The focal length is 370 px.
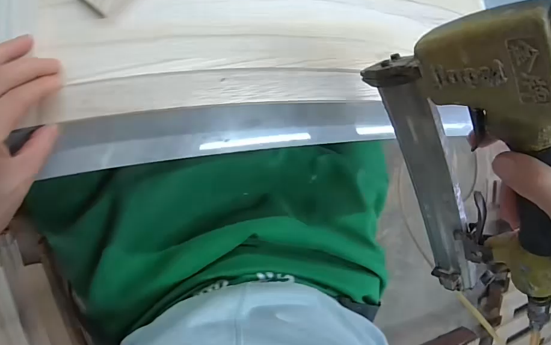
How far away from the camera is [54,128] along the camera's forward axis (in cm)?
21.3

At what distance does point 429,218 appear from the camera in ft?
0.94

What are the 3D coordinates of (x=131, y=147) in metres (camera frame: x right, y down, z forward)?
(-0.102, -0.019, 0.249)

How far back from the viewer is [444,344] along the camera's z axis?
3.797 ft

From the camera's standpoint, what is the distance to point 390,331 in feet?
3.87

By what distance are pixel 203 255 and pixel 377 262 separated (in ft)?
0.68

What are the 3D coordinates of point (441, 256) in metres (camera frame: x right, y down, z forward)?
(0.148, 0.070, 0.297)

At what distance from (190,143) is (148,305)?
0.542 ft

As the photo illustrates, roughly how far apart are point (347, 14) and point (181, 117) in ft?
0.53

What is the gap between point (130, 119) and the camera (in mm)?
238

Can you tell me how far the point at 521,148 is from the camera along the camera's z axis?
18.3cm

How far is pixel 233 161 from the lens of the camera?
358 millimetres

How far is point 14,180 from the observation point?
7.22 inches

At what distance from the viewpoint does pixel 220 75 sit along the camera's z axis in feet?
0.83

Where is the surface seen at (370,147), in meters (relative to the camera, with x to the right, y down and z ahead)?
(0.106, -0.030, 0.406)
